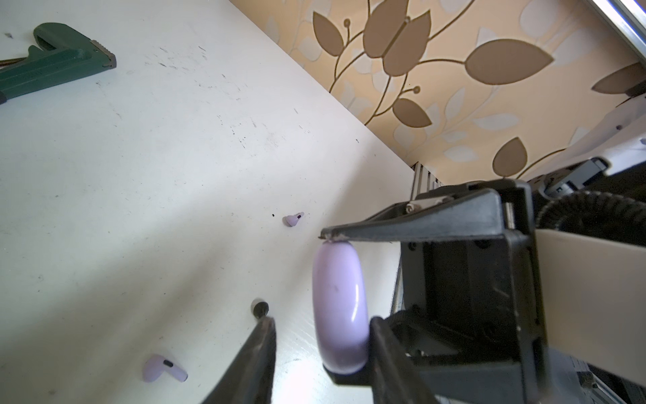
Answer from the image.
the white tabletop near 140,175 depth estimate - 25 cm
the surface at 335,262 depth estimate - 9 cm
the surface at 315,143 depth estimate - 44 cm
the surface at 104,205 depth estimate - 22 cm
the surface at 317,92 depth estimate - 56 cm
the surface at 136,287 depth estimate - 20 cm
